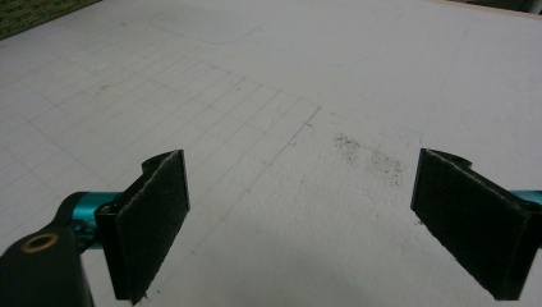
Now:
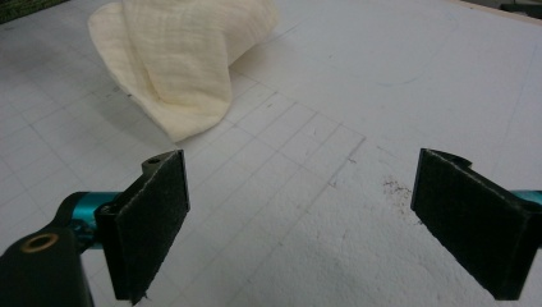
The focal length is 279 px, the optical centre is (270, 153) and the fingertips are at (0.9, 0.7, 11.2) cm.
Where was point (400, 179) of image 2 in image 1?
[349, 135]
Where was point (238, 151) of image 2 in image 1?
[212, 126]
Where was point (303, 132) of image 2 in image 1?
[268, 107]
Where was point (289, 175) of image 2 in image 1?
[256, 140]
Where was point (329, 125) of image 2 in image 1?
[290, 100]
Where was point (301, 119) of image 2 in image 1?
[266, 97]
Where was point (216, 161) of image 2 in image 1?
[194, 135]
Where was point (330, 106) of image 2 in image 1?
[291, 85]
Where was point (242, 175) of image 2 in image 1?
[215, 143]
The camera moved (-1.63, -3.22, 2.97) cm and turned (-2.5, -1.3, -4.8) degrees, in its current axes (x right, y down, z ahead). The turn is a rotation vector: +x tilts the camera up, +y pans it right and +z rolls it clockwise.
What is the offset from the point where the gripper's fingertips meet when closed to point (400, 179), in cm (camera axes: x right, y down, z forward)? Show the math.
In image 1: (349, 135)
Lens distortion: small
Corrected for the turn = (349, 135) rotated by (2.5, 1.3, 4.8) degrees = (358, 130)
Shift in y = 130 - 179 = -49 px
Pixels from centre = 130 - 153 = -23 px
Depth = (focal length × move down - pixels from centre × move ahead) / shift = (279 × (-3.22) - (-23) × 2.97) / (-49) = (-898.38 - (-68.31)) / (-49) = -830.07 / (-49) = 16.9 cm
Right of the camera = (x - centre x) × depth / focal length = (400 - 270) × 16.9 / 279 = 7.9 cm
Down from the camera = (y - centre y) × depth / focal length = (179 - 153) × 16.9 / 279 = 1.6 cm
Offset = (right, down, depth) - fingertips = (7.9, 1.6, 16.9) - (0.9, 0.7, 11.2) = (7.0, 0.9, 5.7) cm
Is that point where the fingertips would close? no
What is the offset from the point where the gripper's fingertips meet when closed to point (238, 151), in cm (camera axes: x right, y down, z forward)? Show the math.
In image 1: (212, 126)
Lens distortion: small
Corrected for the turn = (212, 126) rotated by (2.5, 1.3, 4.8) degrees = (221, 109)
Shift in y = 109 - 151 = -42 px
Pixels from centre = 109 - 153 = -44 px
Depth = (focal length × move down - pixels from centre × move ahead) / shift = (279 × (-3.22) - (-44) × 2.97) / (-42) = (-898.38 - (-130.68)) / (-42) = -767.7 / (-42) = 18.3 cm
Right of the camera = (x - centre x) × depth / focal length = (238 - 270) × 18.3 / 279 = -2.1 cm
Down from the camera = (y - centre y) × depth / focal length = (151 - 153) × 18.3 / 279 = -0.1 cm
Offset = (right, down, depth) - fingertips = (-2.1, -0.1, 18.3) - (0.9, 0.7, 11.2) = (-3.0, -0.8, 7.1) cm
Is that point where the fingertips would close? no
